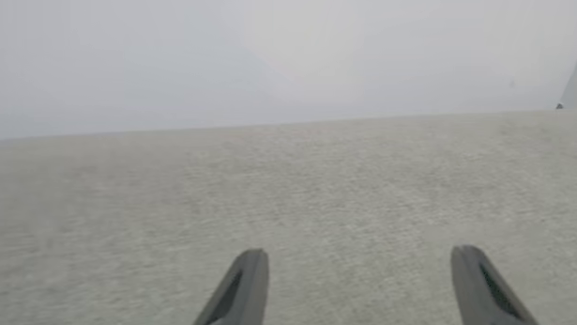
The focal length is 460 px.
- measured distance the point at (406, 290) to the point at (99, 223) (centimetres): 12.5
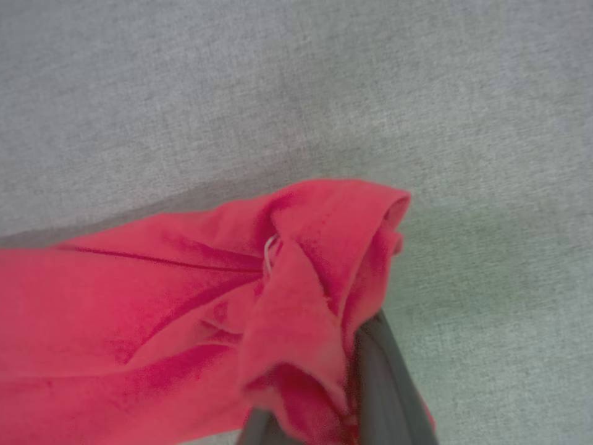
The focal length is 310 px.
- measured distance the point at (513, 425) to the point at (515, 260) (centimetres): 7.1
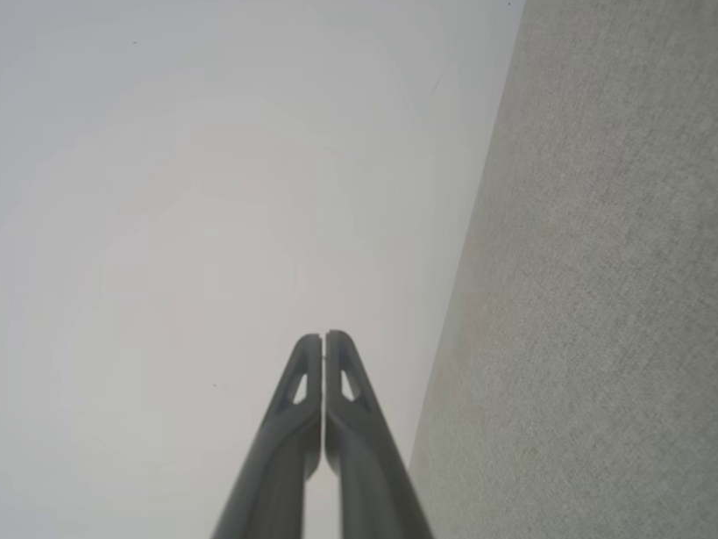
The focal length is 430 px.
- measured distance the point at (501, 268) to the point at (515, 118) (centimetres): 11.3
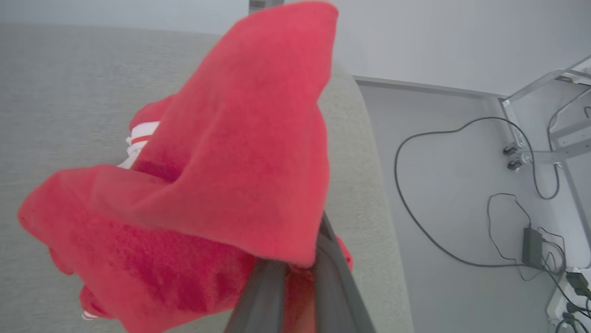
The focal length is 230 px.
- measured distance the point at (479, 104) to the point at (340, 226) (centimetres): 112.8
